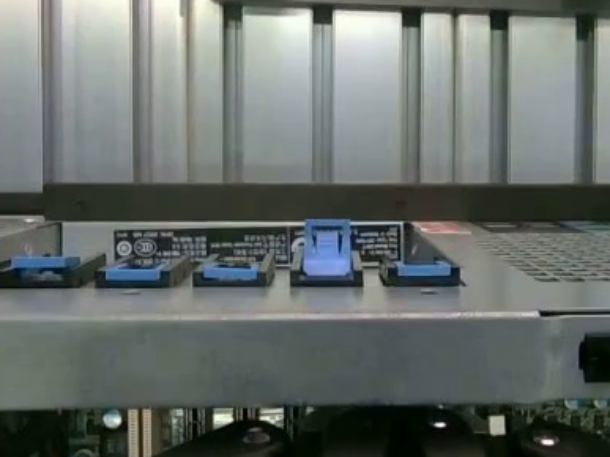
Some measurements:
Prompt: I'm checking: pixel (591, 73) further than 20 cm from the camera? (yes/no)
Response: yes

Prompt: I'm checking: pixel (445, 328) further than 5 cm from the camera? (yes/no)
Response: yes

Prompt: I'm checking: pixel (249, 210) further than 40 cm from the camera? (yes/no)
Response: no

